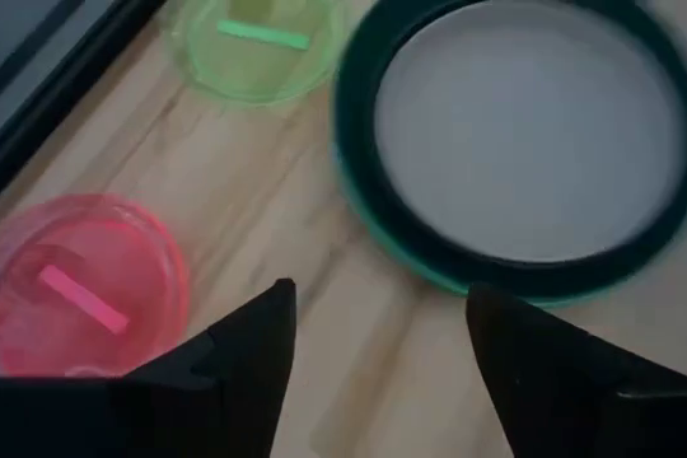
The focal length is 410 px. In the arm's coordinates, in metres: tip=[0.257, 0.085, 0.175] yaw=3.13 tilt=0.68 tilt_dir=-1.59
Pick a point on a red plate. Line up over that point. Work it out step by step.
Red plate: pixel (64, 286)
Where the gripper would land: (367, 346)
Offset right in the picture ≈ -0.210 m
Offset up in the picture ≈ 0.040 m
Picture right, in the arm's axes = (cos(yaw), sin(yaw)) = (cos(3.13), sin(3.13)) = (-1.000, 0.012)
Picture up, in the arm's axes = (-sin(yaw), cos(yaw)) = (-0.012, -1.000)
Move = offset right × picture right + offset up × picture up = -0.210 × (-1.000, 0.012) + 0.040 × (-0.012, -1.000) = (0.210, -0.043) m
Target = tip + move = (0.257, 0.085) + (0.210, -0.043) = (0.467, 0.042) m
Distance to move = √(0.210² + (-0.043)²) = 0.214 m
Lined up to begin with (within 0.02 m)? 0.214 ≥ 0.02, so no
